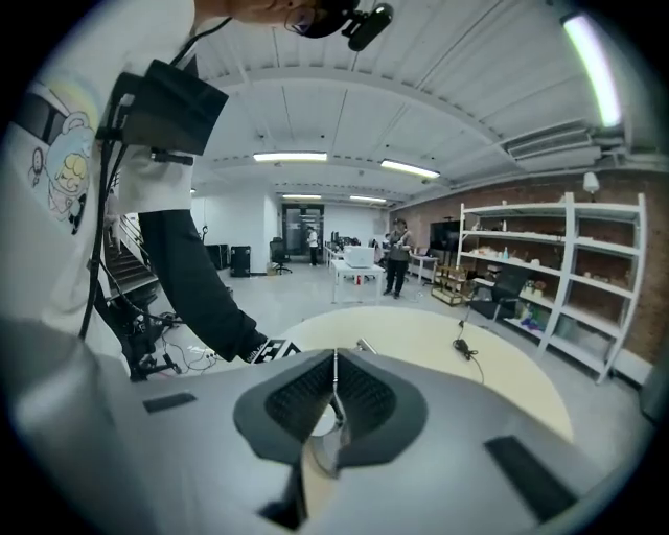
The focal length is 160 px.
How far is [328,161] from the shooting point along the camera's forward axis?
2901mm

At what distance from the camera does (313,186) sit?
4.687m

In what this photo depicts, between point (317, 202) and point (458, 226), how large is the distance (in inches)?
166.21

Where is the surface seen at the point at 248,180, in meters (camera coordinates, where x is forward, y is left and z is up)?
(3.576, 2.389, 2.424)

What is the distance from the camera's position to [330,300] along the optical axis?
2844mm

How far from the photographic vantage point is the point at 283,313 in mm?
2283

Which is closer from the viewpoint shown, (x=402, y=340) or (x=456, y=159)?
(x=402, y=340)

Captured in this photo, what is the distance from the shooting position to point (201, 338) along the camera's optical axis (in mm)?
216

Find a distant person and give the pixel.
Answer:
(396, 251)

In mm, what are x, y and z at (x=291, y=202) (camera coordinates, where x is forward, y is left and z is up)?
(5097, 1591, 2359)

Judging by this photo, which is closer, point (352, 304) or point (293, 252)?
point (352, 304)

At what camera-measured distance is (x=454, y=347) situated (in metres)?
0.472

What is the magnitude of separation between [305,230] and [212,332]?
5358 mm

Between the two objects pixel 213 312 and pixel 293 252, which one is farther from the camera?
pixel 293 252

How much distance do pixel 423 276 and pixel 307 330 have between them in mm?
4689

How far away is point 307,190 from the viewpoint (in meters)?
4.714

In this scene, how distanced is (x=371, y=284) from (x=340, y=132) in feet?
10.420

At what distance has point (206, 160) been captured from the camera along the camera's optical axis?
7.787 feet
